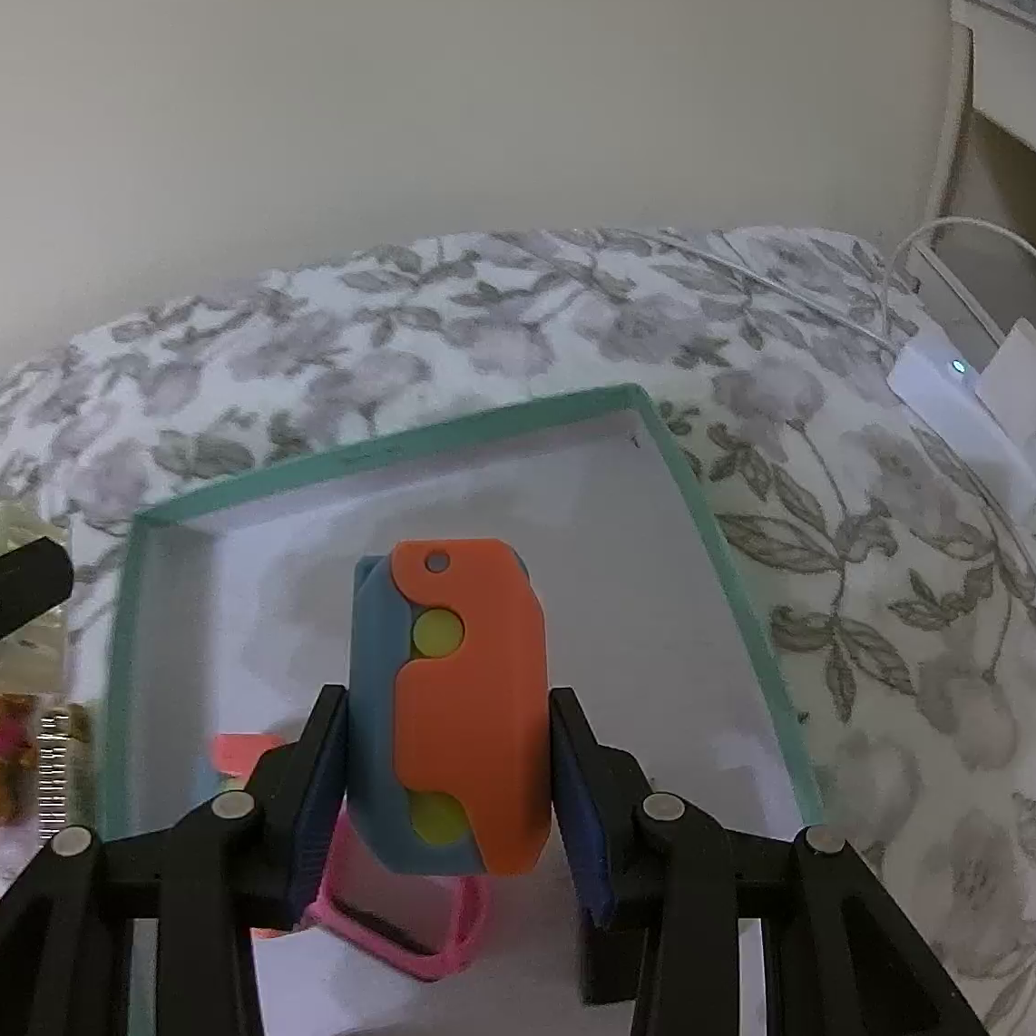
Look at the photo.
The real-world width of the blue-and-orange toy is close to 3.9cm.
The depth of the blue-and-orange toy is 9.8cm.
